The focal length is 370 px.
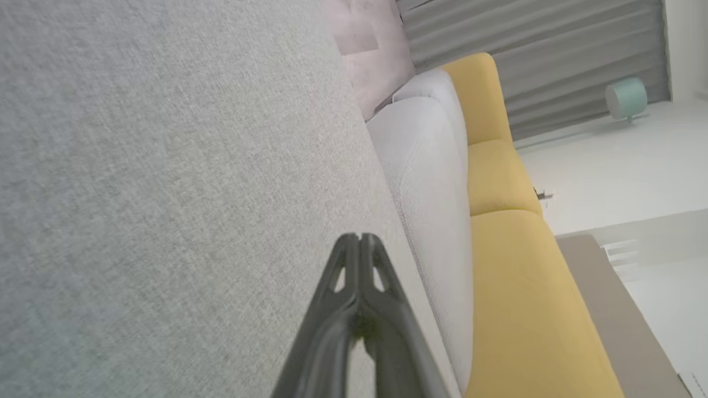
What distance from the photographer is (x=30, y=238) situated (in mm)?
104

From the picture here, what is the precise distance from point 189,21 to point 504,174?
6.670 feet

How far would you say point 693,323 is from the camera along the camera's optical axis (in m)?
1.388

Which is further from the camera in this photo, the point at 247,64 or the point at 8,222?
the point at 247,64

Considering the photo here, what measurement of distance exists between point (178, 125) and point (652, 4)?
3995mm

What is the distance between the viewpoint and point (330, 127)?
312 mm

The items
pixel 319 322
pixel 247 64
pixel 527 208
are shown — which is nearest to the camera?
pixel 319 322

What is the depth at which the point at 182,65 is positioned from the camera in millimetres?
175

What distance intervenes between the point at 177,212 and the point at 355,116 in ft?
0.865

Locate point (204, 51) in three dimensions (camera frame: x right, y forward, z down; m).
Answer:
(-0.077, 0.191, -0.076)

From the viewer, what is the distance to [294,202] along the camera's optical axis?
22.5 centimetres

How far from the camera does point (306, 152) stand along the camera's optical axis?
0.841ft

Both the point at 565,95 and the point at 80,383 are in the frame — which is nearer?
the point at 80,383

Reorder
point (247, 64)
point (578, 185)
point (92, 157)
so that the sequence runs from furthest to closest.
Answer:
point (578, 185)
point (247, 64)
point (92, 157)

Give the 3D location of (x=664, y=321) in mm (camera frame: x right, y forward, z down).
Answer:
(1312, 1454, 517)

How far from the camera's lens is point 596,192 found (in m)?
2.107

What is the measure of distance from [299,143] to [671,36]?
3.902m

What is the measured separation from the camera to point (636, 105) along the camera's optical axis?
8.717ft

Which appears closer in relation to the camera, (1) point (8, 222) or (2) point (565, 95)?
(1) point (8, 222)

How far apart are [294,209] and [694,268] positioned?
7.248 feet

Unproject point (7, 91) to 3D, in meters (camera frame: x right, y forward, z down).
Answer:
(-0.105, 0.108, -0.033)

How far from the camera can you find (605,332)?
1.227 m

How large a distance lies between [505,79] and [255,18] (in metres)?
3.588
